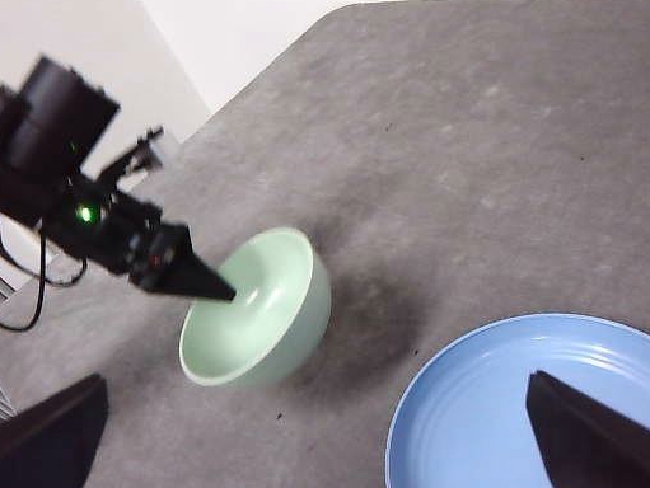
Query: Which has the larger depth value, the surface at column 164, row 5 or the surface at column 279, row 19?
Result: The surface at column 164, row 5
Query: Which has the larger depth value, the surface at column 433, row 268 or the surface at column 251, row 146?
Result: The surface at column 251, row 146
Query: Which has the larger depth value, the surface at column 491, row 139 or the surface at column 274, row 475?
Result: The surface at column 491, row 139
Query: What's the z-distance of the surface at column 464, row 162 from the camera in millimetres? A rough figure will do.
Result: 589 millimetres
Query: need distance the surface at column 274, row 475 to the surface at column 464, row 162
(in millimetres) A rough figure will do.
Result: 354 millimetres
